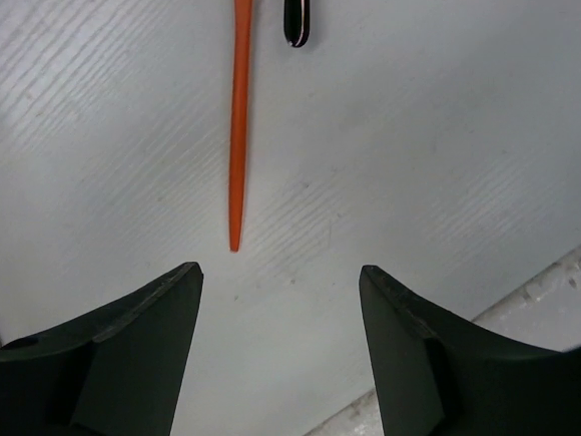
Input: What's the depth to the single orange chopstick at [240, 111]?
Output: 190 mm
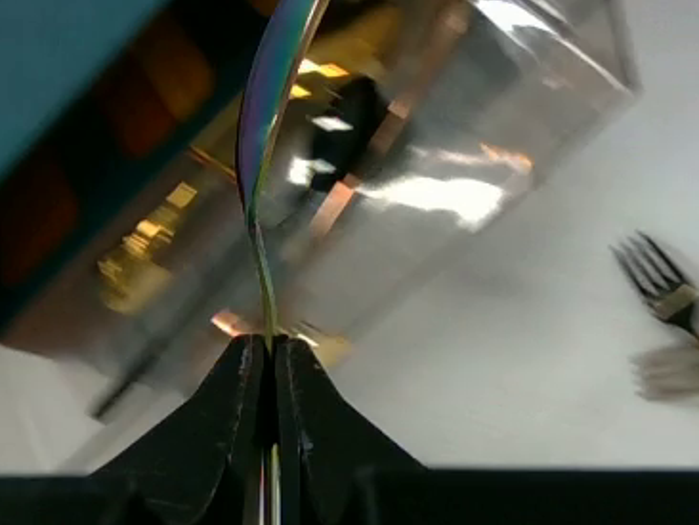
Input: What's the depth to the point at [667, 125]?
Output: 442 mm
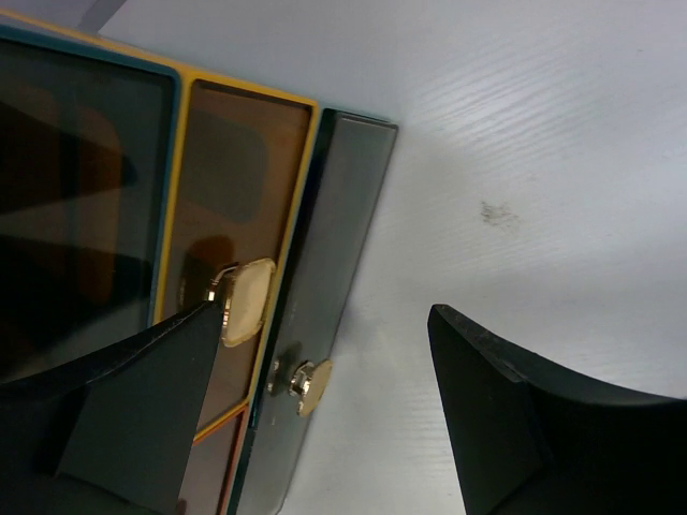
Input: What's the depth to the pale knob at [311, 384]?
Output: 255 mm
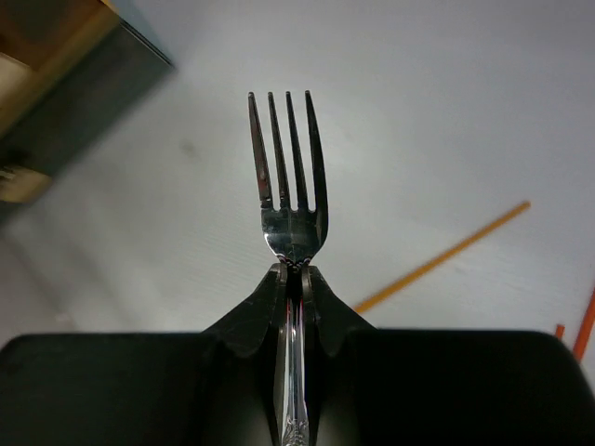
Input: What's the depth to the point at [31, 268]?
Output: 342 mm
